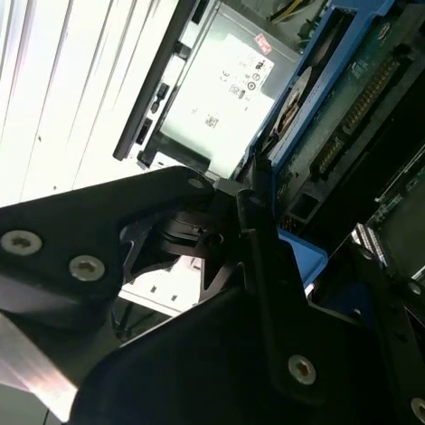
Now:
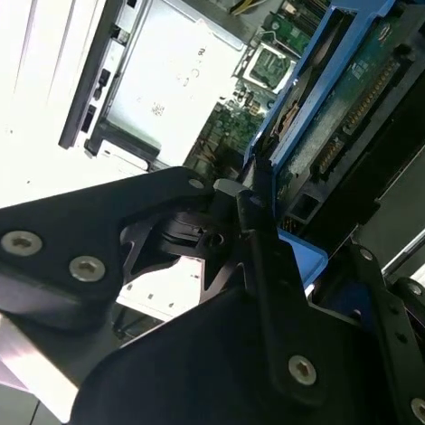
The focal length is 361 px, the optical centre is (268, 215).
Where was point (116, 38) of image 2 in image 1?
[178, 53]
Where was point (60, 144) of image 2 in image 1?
[114, 155]
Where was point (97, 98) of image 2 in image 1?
[154, 110]
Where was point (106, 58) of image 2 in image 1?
[166, 72]
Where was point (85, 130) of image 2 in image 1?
[139, 142]
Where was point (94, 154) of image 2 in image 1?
[147, 165]
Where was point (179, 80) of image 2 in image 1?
[235, 92]
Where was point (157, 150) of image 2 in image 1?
[208, 160]
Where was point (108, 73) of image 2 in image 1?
[166, 87]
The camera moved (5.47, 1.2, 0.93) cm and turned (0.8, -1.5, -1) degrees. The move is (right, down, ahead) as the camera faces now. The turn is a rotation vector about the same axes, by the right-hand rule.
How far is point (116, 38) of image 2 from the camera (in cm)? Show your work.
In image 1: (178, 53)
Lens distortion: small
Without the rotation = (178, 53) rotated by (-0.8, 1.5, 1) degrees = (191, 59)
Parallax in x = 191 - 116 = 75 px
Pixels from centre = 191 - 268 = -77 px
Depth = (focal length * move right - pixels from centre * move ahead) / parallax = (361 * 5.47 - (-77) * 0.93) / 75 = (1974.67 - (-71.61)) / 75 = 2046.28 / 75 = 27.3 cm
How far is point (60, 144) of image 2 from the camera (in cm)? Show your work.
In image 1: (114, 155)
Lens distortion: small
Without the rotation = (114, 155) rotated by (-0.8, 1.5, 1) degrees = (126, 158)
Parallax in x = 126 - 60 = 66 px
Pixels from centre = 126 - 268 = -142 px
Depth = (focal length * move right - pixels from centre * move ahead) / parallax = (361 * 5.47 - (-142) * 0.93) / 66 = (1974.67 - (-132.06)) / 66 = 2106.73 / 66 = 31.9 cm
